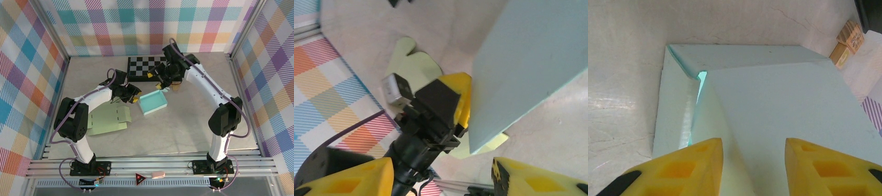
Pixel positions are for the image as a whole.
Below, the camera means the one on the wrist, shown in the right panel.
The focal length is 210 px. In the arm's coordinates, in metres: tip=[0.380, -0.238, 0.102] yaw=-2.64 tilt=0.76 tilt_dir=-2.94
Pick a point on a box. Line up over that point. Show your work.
Box: pixel (797, 102)
Going straight down, the gripper lands at: (747, 142)
Gap right in the image ≈ 0.050 m
Gap up in the image ≈ -0.014 m, ignoring height (the point only appears above the landing spot because of the viewpoint)
Image right, in the arm's axes = (cos(yaw), sin(yaw)) = (cos(-2.64), sin(-2.64)) = (-0.877, -0.481)
Image up, in the arm's axes = (-sin(yaw), cos(yaw)) = (0.481, -0.877)
Move = gap right · image right + gap up · image up = 0.050 · (-0.877, -0.481) + (-0.014) · (0.481, -0.877) = (-0.051, -0.012) m
Target = tip + move = (0.380, -0.238) + (-0.051, -0.012) = (0.329, -0.250) m
Length of the move = √((-0.051)² + (-0.012)²) = 0.052 m
Lined up before moving (within 0.02 m)? 0.052 ≥ 0.02, so no
